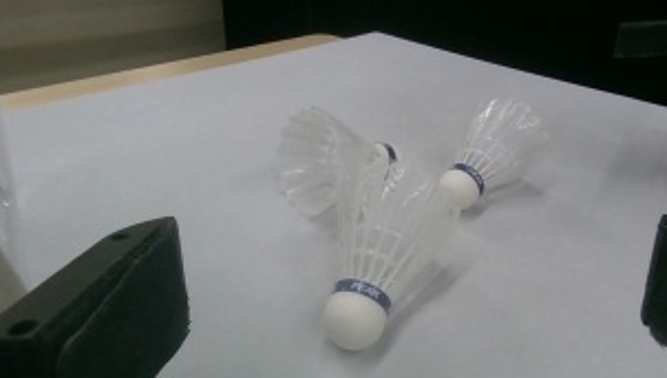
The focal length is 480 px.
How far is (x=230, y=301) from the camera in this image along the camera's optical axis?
22.2 cm

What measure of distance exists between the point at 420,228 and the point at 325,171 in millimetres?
100

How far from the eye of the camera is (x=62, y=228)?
0.26m

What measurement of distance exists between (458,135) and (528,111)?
9.7cm

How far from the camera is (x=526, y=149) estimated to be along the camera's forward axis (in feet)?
0.98

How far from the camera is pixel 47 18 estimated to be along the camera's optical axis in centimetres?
111.8

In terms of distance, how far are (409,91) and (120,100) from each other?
0.863 feet

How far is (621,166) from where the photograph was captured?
1.184 ft

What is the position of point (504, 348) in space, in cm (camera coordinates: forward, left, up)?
(20.4, -7.6, -7.0)

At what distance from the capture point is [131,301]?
0.07m

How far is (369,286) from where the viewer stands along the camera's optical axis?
0.641ft

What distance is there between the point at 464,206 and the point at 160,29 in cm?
124.8

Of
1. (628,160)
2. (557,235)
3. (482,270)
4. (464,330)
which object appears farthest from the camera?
(628,160)

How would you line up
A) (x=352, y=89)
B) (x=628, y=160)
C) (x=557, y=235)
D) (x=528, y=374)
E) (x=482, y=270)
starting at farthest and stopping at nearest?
(x=352, y=89) > (x=628, y=160) > (x=557, y=235) > (x=482, y=270) > (x=528, y=374)

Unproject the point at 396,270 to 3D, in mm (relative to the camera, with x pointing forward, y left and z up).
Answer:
(206, -28, -35)

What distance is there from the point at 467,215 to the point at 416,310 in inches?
3.67

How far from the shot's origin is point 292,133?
11.73 inches

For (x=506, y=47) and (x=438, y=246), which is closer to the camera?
(x=438, y=246)

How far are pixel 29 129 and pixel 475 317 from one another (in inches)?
13.04

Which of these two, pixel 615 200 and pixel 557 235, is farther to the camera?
pixel 615 200

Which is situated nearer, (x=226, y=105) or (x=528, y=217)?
(x=528, y=217)

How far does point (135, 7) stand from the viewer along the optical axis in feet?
4.14

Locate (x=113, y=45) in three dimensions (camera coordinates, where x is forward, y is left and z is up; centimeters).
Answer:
(124.3, 54.6, 35.8)
